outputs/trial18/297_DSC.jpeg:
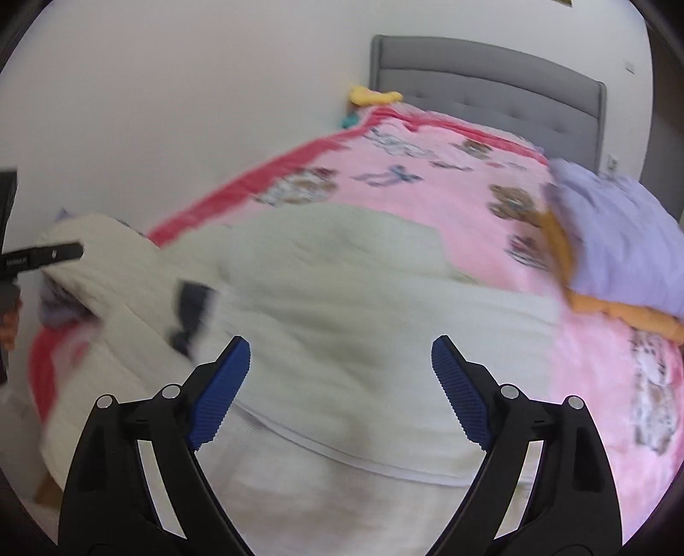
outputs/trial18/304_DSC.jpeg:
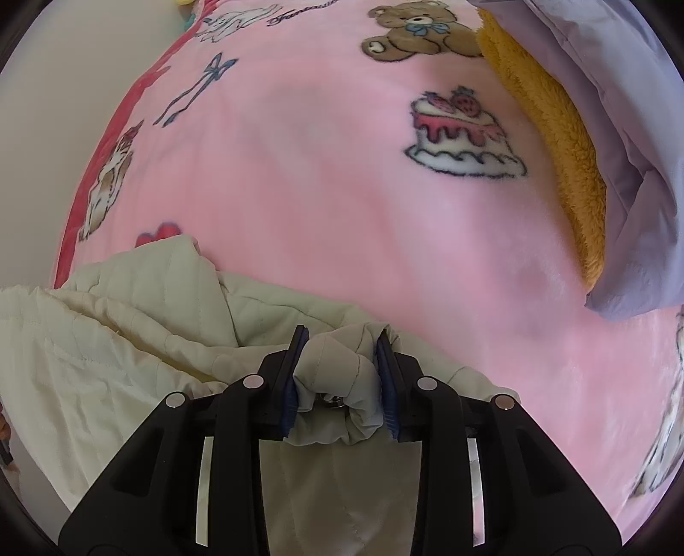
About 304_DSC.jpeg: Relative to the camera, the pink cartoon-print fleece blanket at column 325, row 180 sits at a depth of 0.18 m.
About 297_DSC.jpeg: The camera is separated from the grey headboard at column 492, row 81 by 1.02 m.
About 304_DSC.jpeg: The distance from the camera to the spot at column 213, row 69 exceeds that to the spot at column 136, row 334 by 0.14 m.
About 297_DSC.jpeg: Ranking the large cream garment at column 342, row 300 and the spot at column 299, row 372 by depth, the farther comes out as the large cream garment at column 342, row 300.
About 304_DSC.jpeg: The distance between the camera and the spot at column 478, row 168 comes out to 0.16 m.
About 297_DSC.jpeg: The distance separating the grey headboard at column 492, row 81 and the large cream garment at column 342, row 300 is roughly 1.60 m.
